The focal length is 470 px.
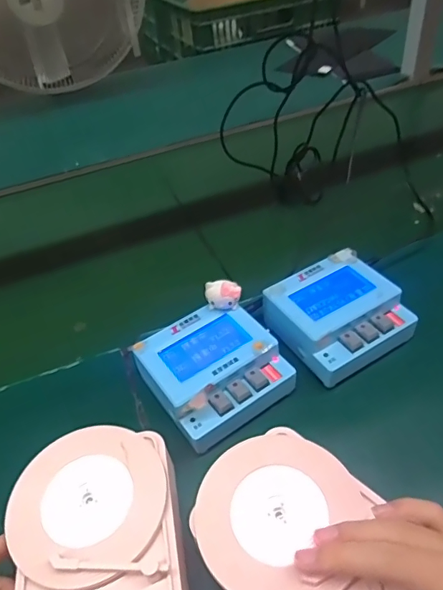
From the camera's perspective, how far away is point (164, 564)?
0.880ft

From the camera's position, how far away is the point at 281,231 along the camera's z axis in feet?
2.065

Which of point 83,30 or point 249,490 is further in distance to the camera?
point 83,30

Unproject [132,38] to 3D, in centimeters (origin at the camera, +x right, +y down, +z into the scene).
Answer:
(-18.6, -53.5, 97.4)

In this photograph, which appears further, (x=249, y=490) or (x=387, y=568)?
(x=249, y=490)

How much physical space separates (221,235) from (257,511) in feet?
1.283

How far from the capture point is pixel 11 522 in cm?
29.4

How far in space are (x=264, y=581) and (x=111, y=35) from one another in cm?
103.1

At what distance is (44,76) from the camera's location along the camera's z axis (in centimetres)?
107.3

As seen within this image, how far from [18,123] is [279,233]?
648mm

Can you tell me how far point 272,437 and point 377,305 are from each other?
0.159 m

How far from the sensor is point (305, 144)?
0.627 m

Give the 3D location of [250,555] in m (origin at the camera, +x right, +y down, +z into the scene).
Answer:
(0.017, 0.151, 0.271)

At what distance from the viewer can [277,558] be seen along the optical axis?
26.8 centimetres

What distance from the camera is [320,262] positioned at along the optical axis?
1.480 feet

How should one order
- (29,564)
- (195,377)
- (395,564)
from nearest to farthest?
(395,564)
(29,564)
(195,377)

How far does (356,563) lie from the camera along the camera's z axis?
9.67 inches

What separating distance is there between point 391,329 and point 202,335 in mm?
163

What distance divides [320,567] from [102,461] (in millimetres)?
157

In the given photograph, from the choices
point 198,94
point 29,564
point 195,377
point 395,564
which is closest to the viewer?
point 395,564

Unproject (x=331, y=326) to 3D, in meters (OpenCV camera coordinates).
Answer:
(0.092, 0.026, 0.393)

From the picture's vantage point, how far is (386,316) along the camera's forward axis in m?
0.412
